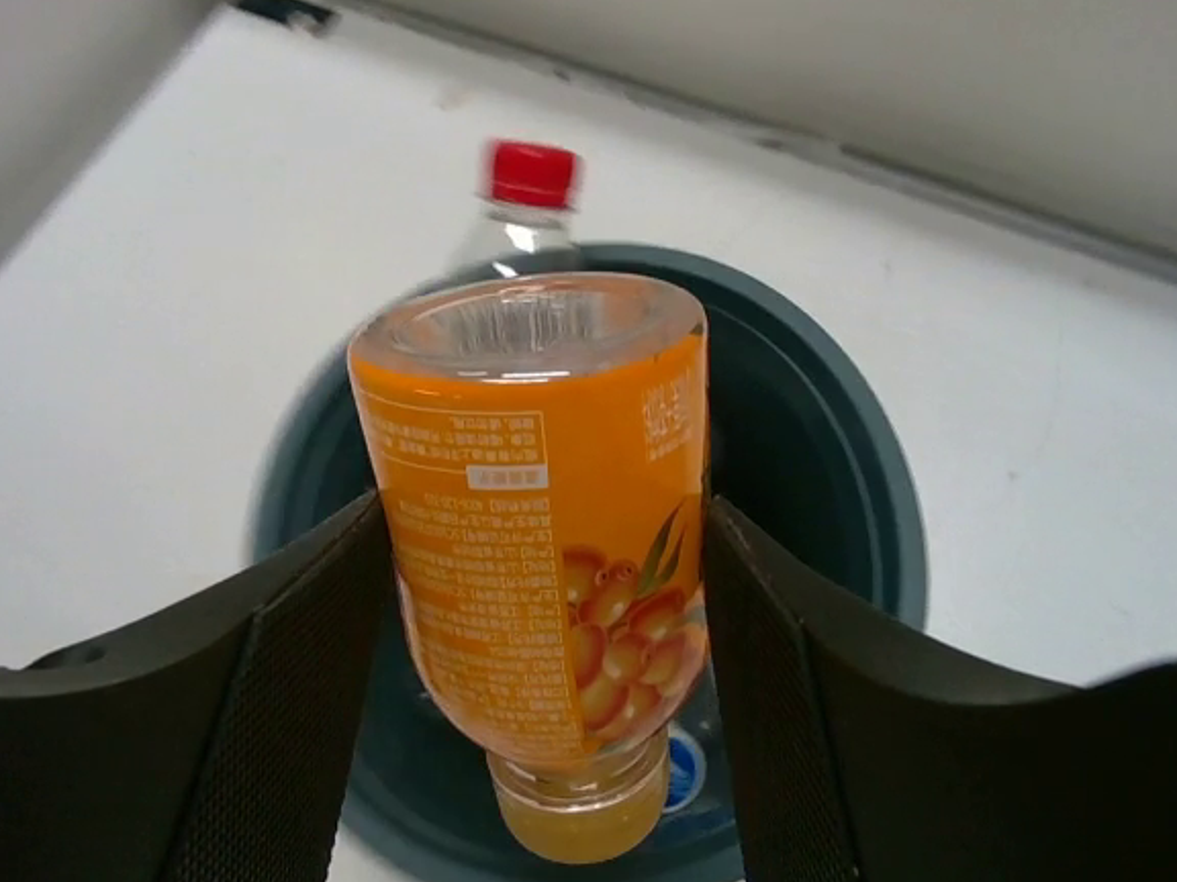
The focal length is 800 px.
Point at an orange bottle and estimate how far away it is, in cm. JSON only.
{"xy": [532, 409], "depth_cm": 11.5}
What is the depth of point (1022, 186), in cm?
56.5
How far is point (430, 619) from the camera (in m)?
0.136
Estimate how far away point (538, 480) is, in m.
0.119
